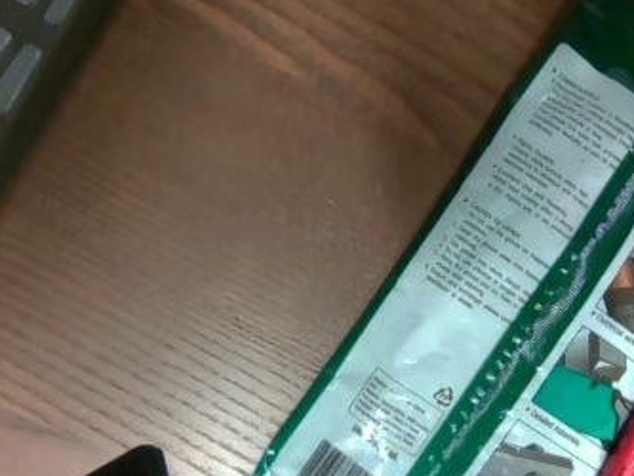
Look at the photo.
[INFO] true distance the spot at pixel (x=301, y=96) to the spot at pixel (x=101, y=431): 16.8 cm.
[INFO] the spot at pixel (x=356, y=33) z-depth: 27.2 cm.
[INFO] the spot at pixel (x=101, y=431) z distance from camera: 28.1 cm.
